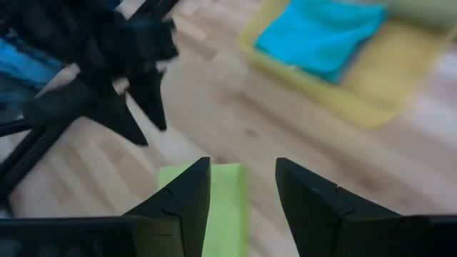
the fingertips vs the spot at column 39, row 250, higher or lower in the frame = higher
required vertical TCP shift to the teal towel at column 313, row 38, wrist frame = up by 5.9 centimeters
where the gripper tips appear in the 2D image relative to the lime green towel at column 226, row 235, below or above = above
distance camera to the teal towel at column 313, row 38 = 36.9 centimeters
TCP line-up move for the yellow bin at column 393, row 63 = right by 23.4 centimeters, then up by 2.4 centimeters
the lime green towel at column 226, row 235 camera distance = 33.6 centimeters
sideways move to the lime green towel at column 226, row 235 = left by 1.4 centimeters
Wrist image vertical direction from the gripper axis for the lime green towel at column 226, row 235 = down
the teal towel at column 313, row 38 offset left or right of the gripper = right by 12.5 centimeters
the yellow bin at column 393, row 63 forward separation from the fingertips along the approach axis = 25.7 centimeters
